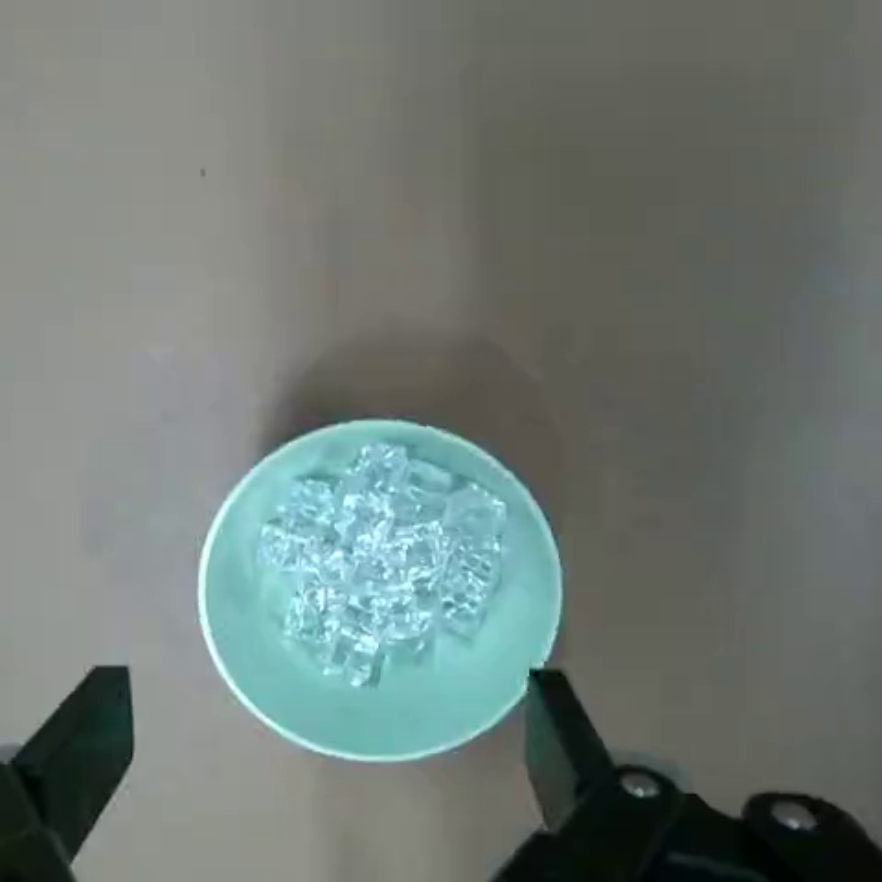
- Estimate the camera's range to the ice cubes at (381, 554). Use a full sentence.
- The camera sees the ice cubes at (381, 554) at a depth of 29.2cm.
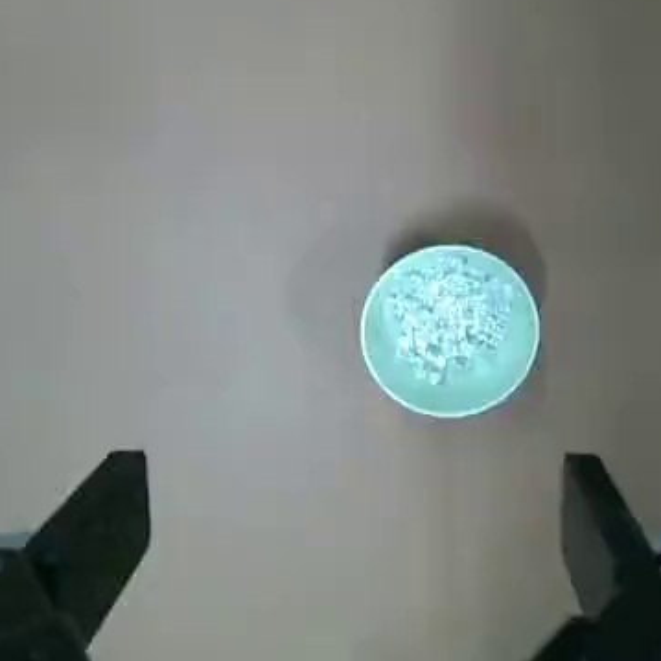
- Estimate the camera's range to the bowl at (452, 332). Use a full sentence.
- The camera sees the bowl at (452, 332) at a depth of 57.2cm.
